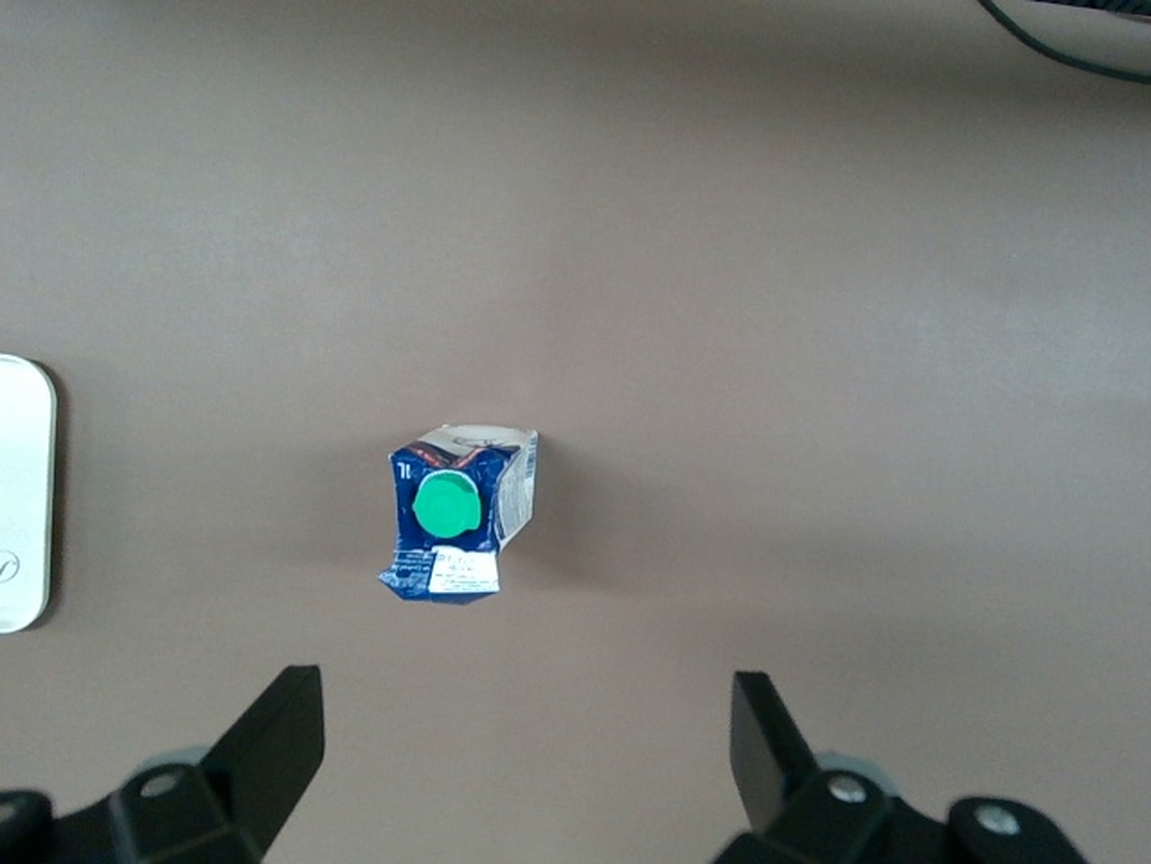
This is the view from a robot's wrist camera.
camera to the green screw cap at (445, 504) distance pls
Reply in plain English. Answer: Relative to the camera, the green screw cap at (445, 504) sits at a depth of 0.345m.
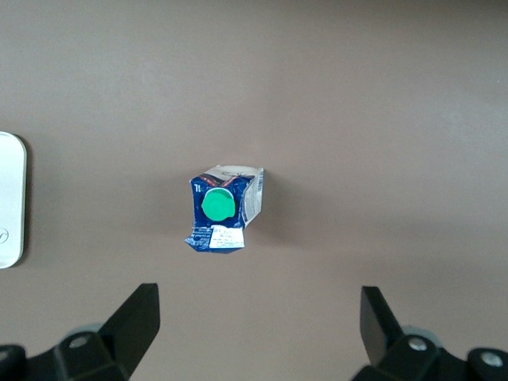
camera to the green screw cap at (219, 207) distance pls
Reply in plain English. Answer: Relative to the camera, the green screw cap at (219, 207) sits at a depth of 0.346m.
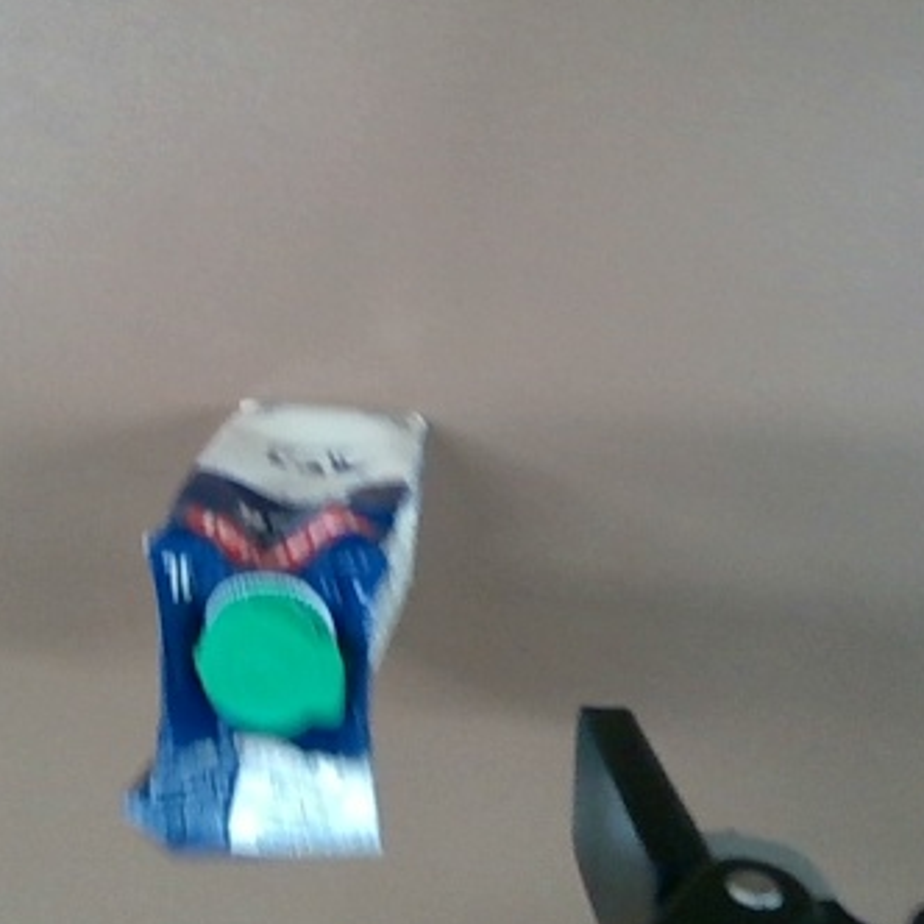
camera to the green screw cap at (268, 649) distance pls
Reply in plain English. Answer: Relative to the camera, the green screw cap at (268, 649) sits at a depth of 0.242m.
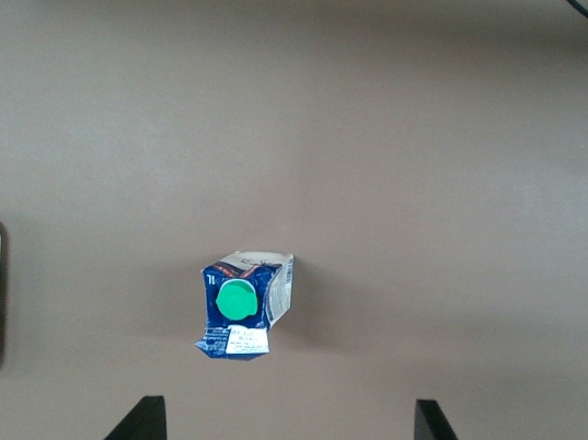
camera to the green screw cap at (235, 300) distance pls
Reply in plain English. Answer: Relative to the camera, the green screw cap at (235, 300) sits at a depth of 0.345m.
